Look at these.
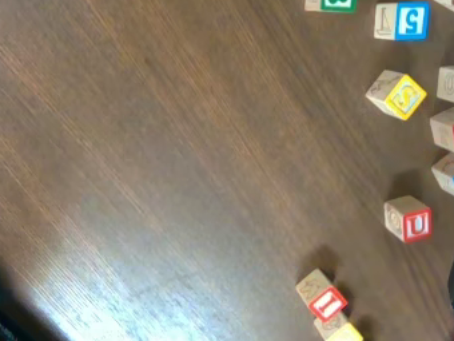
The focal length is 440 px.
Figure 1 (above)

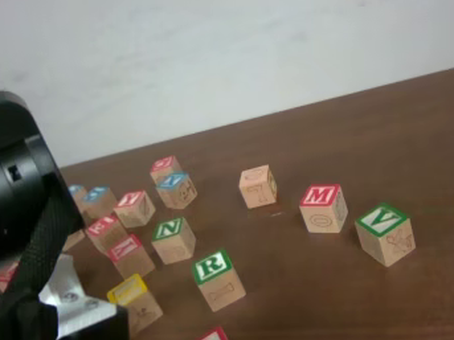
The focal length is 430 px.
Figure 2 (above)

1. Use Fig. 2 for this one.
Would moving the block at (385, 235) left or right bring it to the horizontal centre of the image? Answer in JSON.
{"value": "left"}
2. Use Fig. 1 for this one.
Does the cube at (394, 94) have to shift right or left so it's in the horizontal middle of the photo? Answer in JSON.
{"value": "left"}
